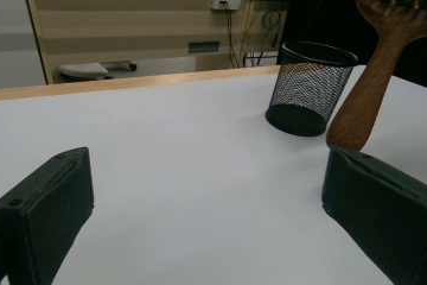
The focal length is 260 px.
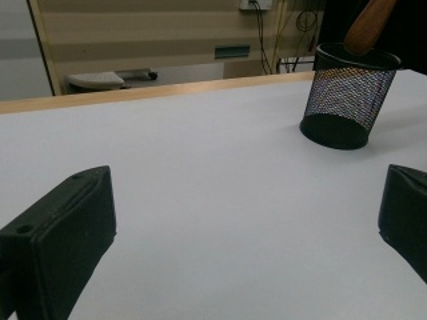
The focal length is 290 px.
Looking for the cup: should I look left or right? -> Right.
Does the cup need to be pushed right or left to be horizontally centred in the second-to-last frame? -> Left.
